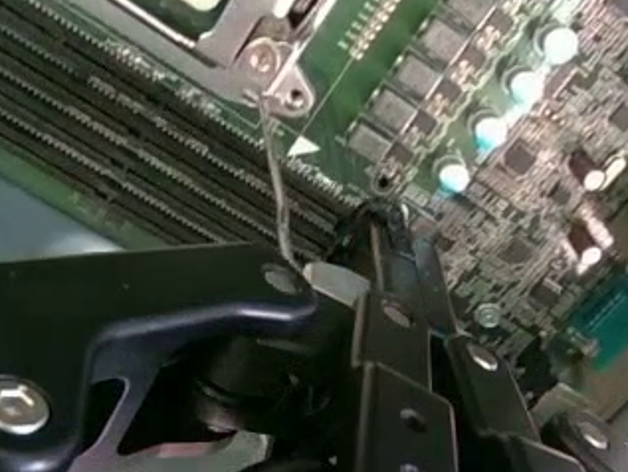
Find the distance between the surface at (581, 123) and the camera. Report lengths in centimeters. Estimated at 20.8 centimeters.
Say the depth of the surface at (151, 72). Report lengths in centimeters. Somewhere near 20.6 centimeters.
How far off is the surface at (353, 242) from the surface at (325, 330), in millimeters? roughly 47 millimeters
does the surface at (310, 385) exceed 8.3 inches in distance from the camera no
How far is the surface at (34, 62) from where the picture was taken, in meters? About 0.205 meters.
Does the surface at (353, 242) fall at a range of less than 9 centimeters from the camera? no
